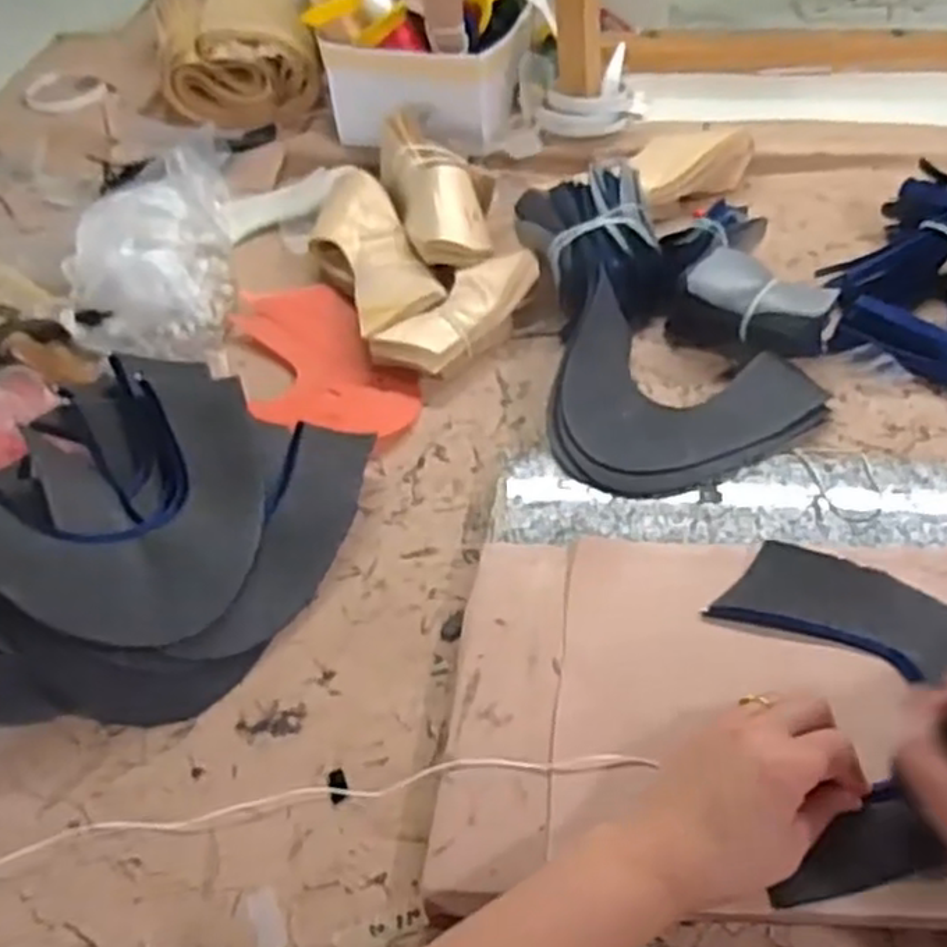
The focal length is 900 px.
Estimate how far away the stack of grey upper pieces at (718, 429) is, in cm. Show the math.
Endpoints: (577, 312), (815, 428)
Real size ≈ 18.6 cm
Size in pixels = √((815 − 577)² + (428 − 312)²) = 265 px
Depth = focal length × real size / size in pixels = 900 × 18.6 / 265 = 63.2 cm
